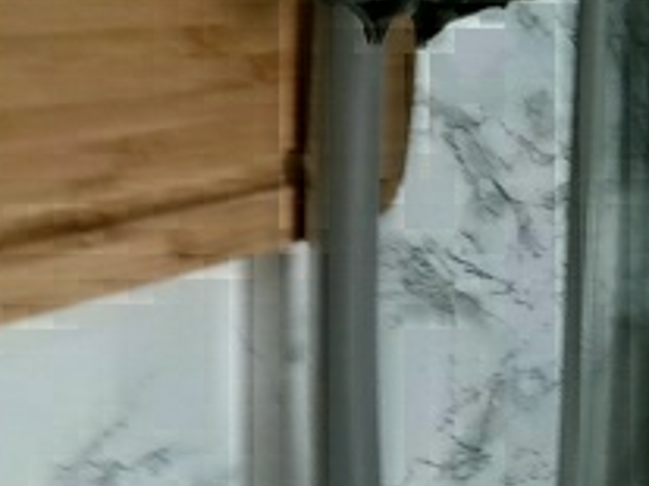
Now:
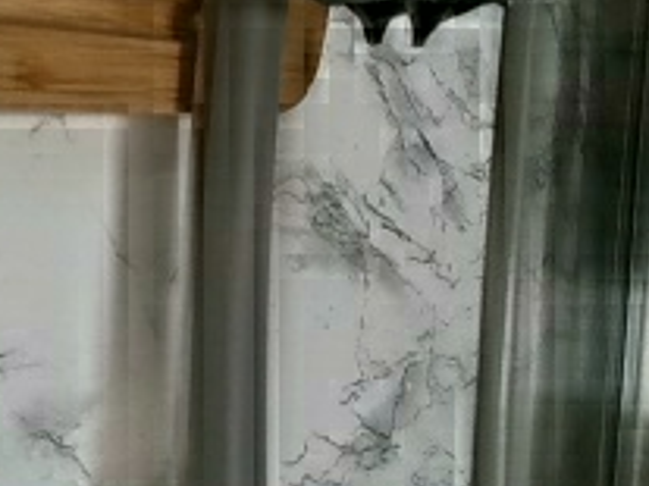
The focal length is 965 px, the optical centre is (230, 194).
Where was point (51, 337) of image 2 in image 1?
[203, 426]
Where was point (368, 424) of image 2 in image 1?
[462, 442]
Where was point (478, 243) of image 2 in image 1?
[552, 263]
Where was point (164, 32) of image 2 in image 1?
[279, 178]
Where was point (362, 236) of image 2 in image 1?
[448, 284]
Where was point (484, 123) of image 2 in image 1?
[552, 157]
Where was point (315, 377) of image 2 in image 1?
[414, 413]
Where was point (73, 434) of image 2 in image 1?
out of view
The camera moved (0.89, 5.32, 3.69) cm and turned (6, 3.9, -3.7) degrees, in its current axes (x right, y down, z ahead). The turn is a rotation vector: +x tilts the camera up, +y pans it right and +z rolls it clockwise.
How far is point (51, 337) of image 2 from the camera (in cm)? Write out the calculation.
Same point in image 1: (203, 426)
Lens distortion: small
Corrected for the turn = (203, 426) rotated by (-6, -3.9, 3.7) degrees = (116, 533)
Parallax in y = 533 − 337 = 196 px
Pixels from centre = 533 − 194 = 339 px
Depth = (focal length × move down − pixels from centre × move ahead) / parallax = (965 × 5.32 − 339 × 3.69) / 196 = (5133.8 − 1250.91) / 196 = 3882.89 / 196 = 19.8 cm
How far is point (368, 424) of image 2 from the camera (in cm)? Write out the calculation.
Same point in image 1: (462, 442)
Lens distortion: small
Corrected for the turn = (462, 442) rotated by (-6, -3.9, 3.7) degrees = (380, 562)
Parallax in y = 562 − 424 = 138 px
Pixels from centre = 562 − 194 = 368 px
Depth = (focal length × move down − pixels from centre × move ahead) / parallax = (965 × 5.32 − 368 × 3.69) / 138 = (5133.8 − 1357.92) / 138 = 3775.88 / 138 = 27.4 cm
